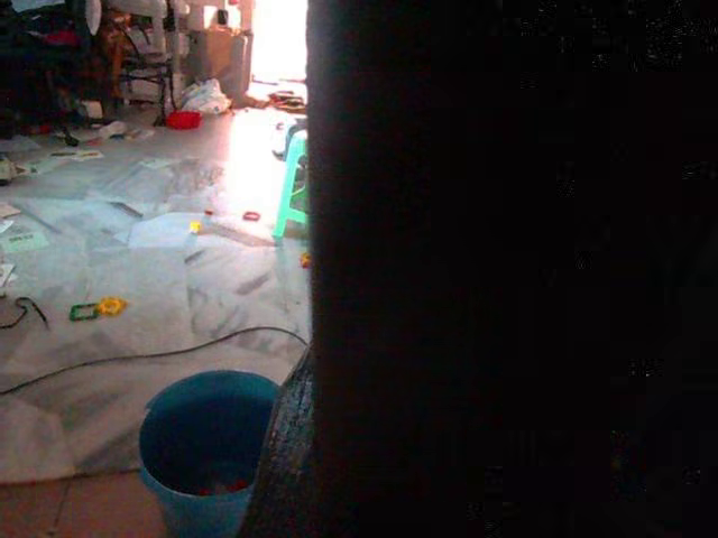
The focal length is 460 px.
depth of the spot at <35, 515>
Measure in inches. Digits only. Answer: 33.0
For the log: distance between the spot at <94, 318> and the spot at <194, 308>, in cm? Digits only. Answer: 26.3
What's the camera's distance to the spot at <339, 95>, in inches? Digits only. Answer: 2.0
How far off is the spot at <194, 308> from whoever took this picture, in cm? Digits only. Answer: 134.9
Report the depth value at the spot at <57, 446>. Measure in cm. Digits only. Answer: 93.8
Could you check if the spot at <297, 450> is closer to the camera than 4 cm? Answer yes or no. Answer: no
